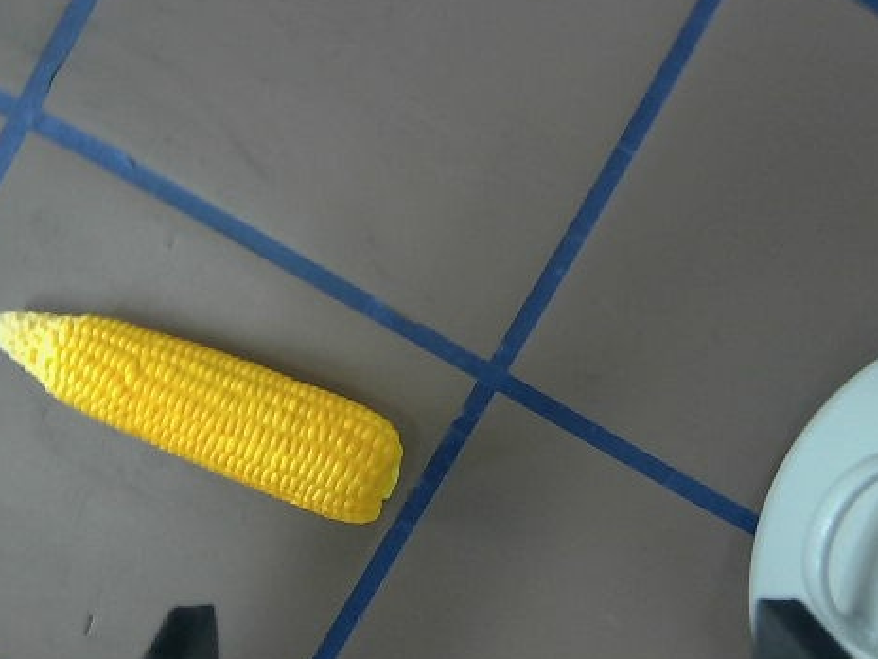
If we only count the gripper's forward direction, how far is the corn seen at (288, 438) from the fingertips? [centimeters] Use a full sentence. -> The approach depth from the fingertips to the corn seen at (288, 438) is about 19.4 cm.
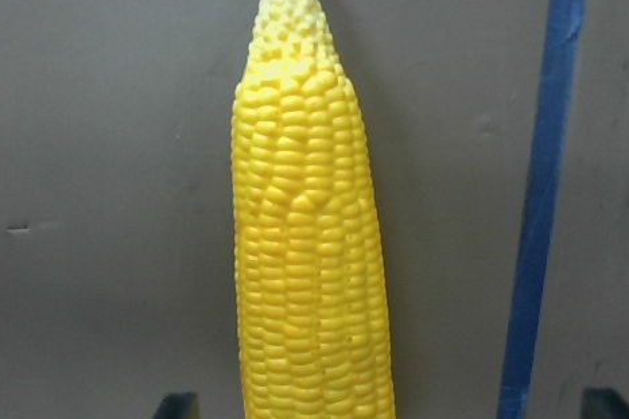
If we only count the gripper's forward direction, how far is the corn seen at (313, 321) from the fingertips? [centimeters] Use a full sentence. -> The approach depth from the fingertips to the corn seen at (313, 321) is about 2.0 cm.
